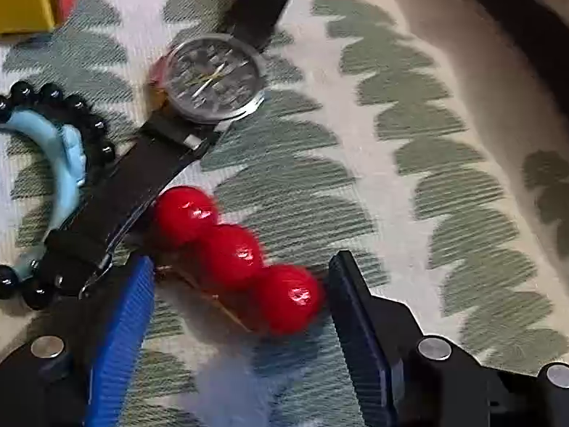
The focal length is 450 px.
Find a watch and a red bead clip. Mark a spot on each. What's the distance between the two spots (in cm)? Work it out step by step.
Watch: pixel (209, 78), depth ≈ 15.6 cm
Red bead clip: pixel (209, 255), depth ≈ 11.4 cm
Offset in the image plane ≈ 5.2 cm
Depth offset = 15.6 - 11.4 = 4.2 cm
Straight-line distance = √(offset in the image plane² + depth offset²) = √(5.2² + 4.2²) = 6.7 cm
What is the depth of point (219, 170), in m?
0.14
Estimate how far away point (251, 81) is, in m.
0.16
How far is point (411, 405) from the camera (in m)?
0.06
